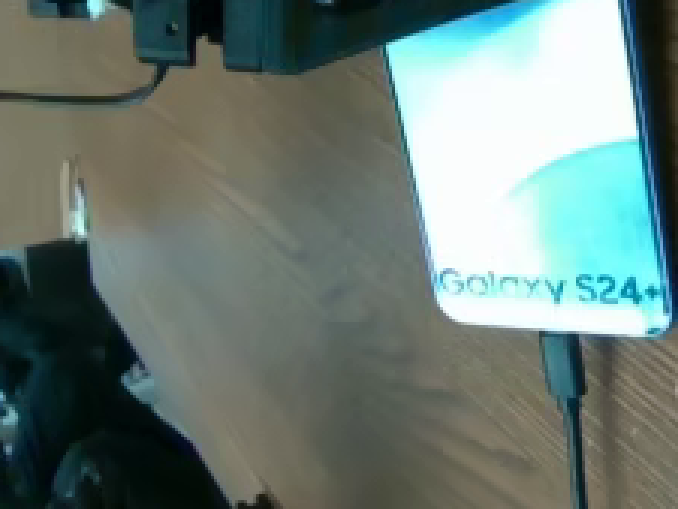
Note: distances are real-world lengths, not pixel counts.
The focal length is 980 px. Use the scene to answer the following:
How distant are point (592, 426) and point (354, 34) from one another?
0.157 meters

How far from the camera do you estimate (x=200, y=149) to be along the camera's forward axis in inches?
23.32

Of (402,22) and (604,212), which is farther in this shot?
(604,212)

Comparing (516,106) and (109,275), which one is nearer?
(516,106)

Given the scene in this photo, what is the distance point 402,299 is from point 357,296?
4.1 centimetres

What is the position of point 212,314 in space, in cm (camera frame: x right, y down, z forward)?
(-7.8, 3.7, 64.2)

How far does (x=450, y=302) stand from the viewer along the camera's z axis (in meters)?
0.297

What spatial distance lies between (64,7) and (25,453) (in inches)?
69.31

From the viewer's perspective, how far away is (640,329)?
0.265 m

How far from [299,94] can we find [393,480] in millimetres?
181

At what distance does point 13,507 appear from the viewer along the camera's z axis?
1.756 m

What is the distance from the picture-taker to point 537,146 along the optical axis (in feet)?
0.860

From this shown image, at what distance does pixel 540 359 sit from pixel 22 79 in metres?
0.658

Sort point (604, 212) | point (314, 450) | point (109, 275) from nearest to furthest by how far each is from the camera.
point (604, 212), point (314, 450), point (109, 275)

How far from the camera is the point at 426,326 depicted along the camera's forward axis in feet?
1.295

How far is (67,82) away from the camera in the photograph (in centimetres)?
86.1

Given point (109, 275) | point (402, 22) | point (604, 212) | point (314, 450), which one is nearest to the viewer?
point (402, 22)

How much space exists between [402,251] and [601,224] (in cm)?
14.4

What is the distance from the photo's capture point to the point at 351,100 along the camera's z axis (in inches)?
16.14

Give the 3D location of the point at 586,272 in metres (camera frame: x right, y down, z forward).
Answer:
(0.069, 0.005, 0.268)

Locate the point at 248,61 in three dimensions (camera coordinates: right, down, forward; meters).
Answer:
(-0.020, -0.044, 0.223)

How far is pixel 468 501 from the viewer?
395mm
